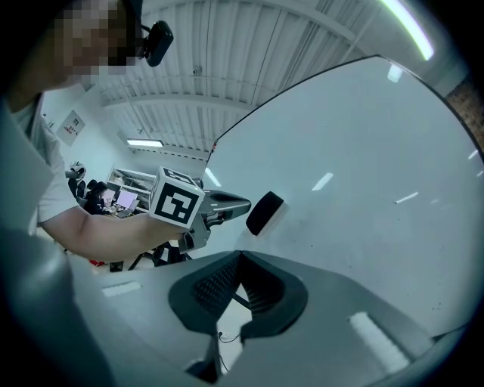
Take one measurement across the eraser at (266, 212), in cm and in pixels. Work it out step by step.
Real size: about 11.5 cm
Edges: (251, 233), (279, 196)
Size in the image = sqrt((279 - 251)^2 + (233 - 196)^2) = 46 px
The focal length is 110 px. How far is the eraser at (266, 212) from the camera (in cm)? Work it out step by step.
Distance = focal length * real size / size in the image = 110 * 11.5 / 46 = 27.5 cm
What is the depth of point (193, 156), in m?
2.994
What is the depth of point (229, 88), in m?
1.415
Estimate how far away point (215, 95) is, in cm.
155.3
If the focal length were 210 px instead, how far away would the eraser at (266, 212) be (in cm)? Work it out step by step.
Distance = focal length * real size / size in the image = 210 * 11.5 / 46 = 52.5 cm
